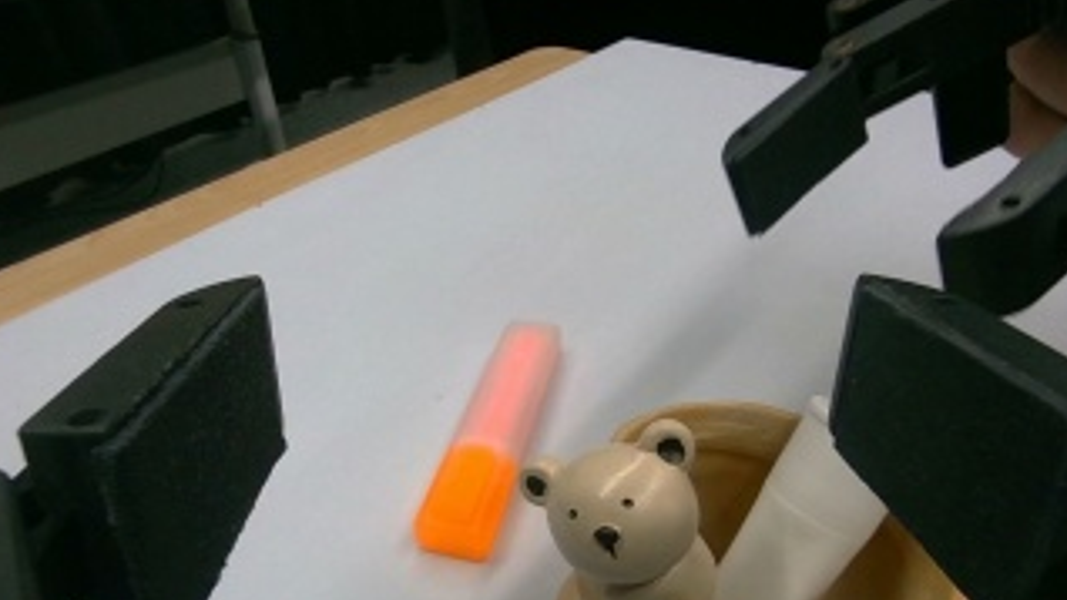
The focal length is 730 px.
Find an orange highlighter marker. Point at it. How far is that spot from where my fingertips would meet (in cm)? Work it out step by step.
Where the fingertips would meet: pixel (538, 320), depth ≈ 10.8 cm
Orange highlighter marker: pixel (474, 481), depth ≈ 24.6 cm
Ahead = object depth - fingertip depth = 24.6 - 10.8 = 13.8 cm
Right of the fingertips ≈ -1.5 cm
Down from the fingertips ≈ 4.8 cm
Straight-line distance = √(ahead² + right² + down²) = √(13.8² + (-1.5)² + 4.8²) = 14.7 cm
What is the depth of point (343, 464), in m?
0.277
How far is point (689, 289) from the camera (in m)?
0.352
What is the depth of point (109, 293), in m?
0.379
